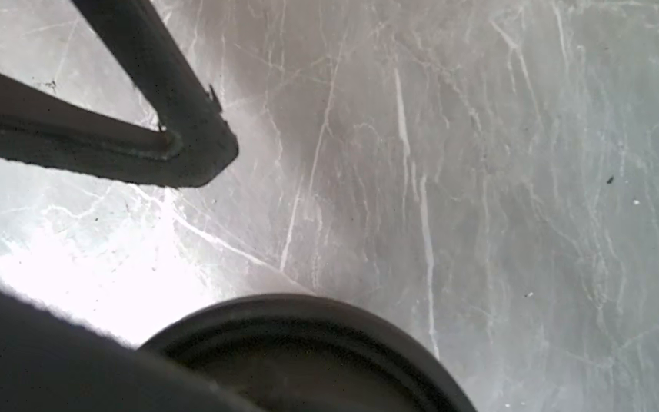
Q1. Order the takeout coffee @ column 350, row 377 and the surface at column 593, row 53 by distance to the camera: which is closest?
A1. the takeout coffee @ column 350, row 377

Q2. how far away is the surface at column 582, row 152 from the camera in this shot
A2. about 8.4 inches

Q3. camera to the surface at column 501, row 365 distance pls
A3. about 8.2 inches

